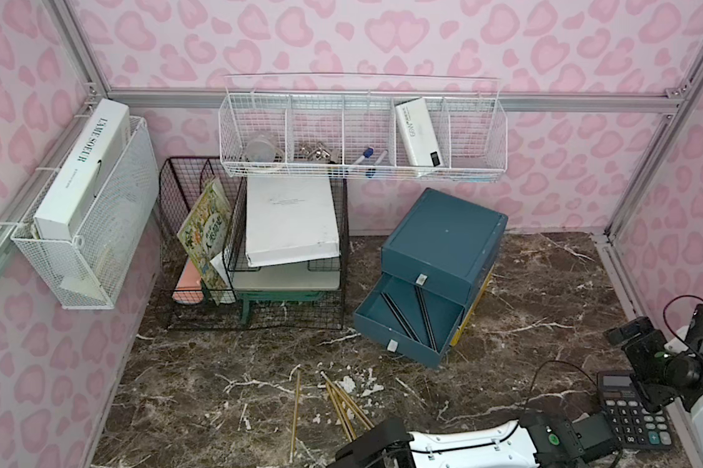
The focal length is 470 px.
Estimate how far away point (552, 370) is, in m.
0.980
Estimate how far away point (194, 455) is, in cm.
87.4
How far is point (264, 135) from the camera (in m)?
0.992
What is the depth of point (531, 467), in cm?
60.5
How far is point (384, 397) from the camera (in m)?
0.944
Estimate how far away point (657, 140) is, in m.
1.041
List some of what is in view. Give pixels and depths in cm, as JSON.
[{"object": "black pencils in drawer", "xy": [404, 325], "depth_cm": 95.1}, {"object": "white paper stack", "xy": [288, 221], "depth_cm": 90.4}, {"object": "black wire file rack", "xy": [237, 251], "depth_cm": 94.9}, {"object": "colorful picture book", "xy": [203, 234], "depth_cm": 100.0}, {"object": "green stool frame", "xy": [245, 297], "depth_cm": 97.7}, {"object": "white small box", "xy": [414, 115], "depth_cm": 92.6}]
